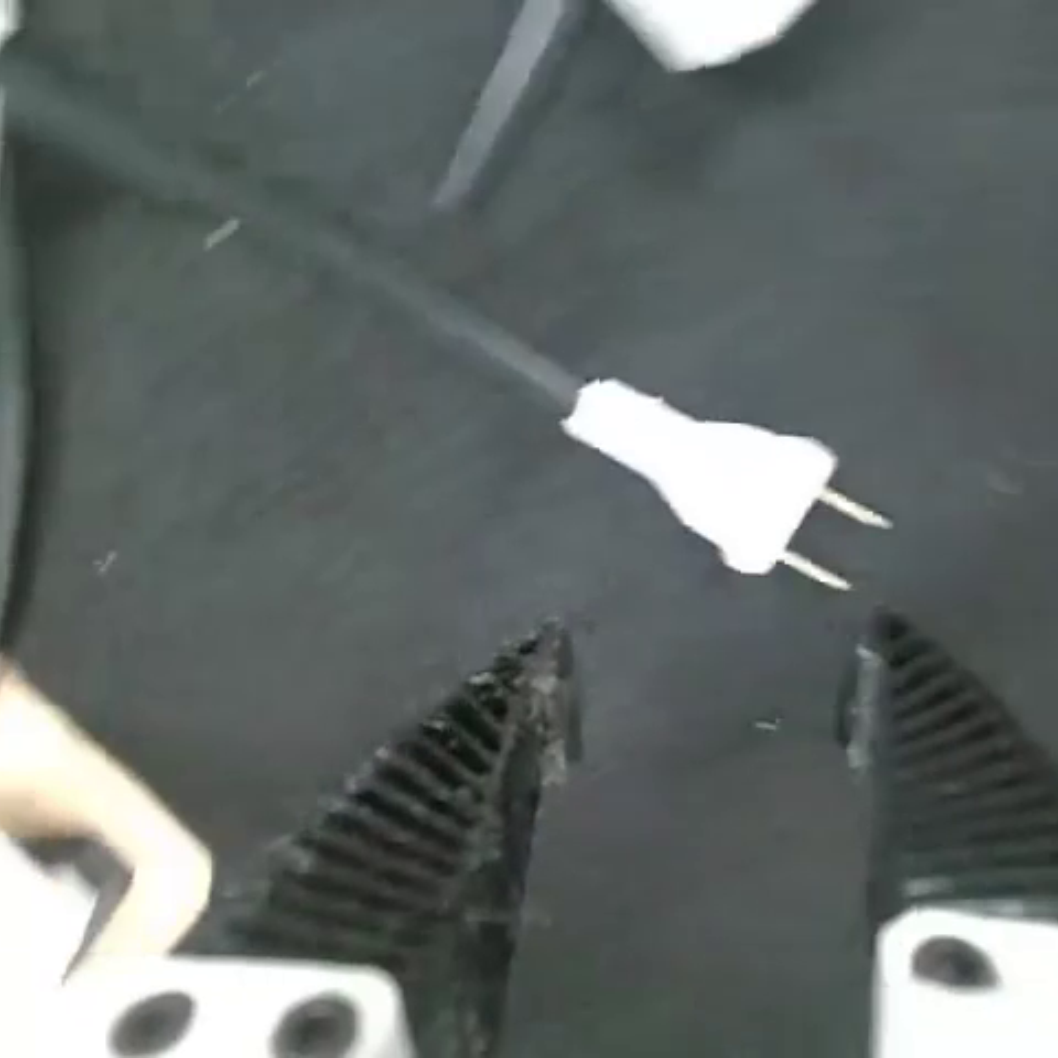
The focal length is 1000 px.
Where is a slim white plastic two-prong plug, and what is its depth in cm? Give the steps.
Pixel: (741, 483)
Endpoints: (706, 539), (740, 425)
Span in the image = √((740 - 706)² + (539 - 425)²) = 119 px
Physical span ≈ 2.0 cm
Depth = focal length · physical span / span in the image = 1000 · 2.0 / 119 = 16.8 cm
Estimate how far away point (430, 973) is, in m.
0.080
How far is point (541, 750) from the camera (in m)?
0.117
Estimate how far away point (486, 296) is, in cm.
15.4
